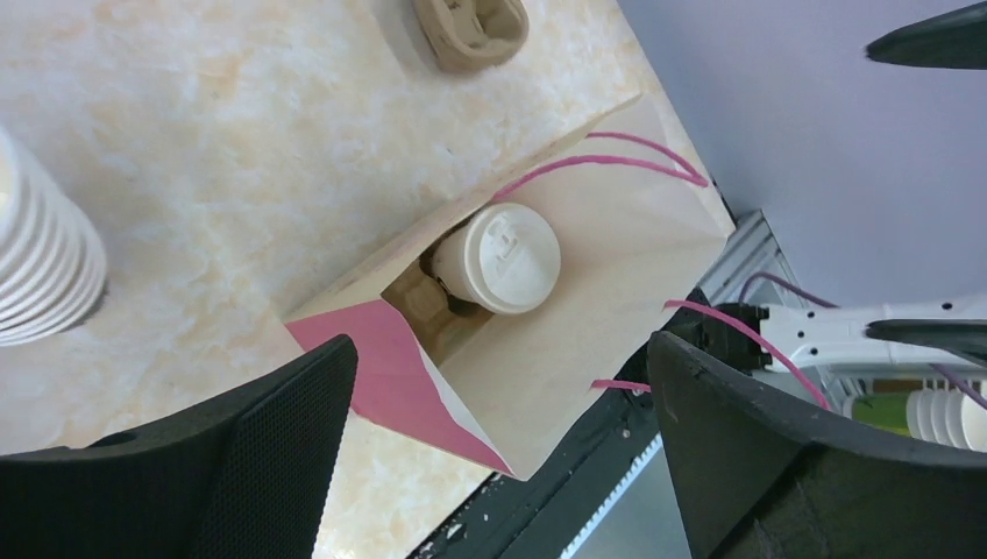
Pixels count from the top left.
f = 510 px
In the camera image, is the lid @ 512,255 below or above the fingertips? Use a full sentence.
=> In the camera image, the lid @ 512,255 is above the fingertips.
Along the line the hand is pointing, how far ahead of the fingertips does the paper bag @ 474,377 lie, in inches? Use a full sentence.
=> Measured along the approach axis, the fingertips are short of the paper bag @ 474,377 by 4.5 in.
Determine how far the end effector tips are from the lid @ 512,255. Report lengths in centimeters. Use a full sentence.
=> The distance from the fingertips to the lid @ 512,255 is 25.5 cm.
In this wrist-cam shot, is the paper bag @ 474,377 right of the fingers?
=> No.
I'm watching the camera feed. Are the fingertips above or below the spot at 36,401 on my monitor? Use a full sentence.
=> The fingertips appear above the spot at 36,401 in the photo.
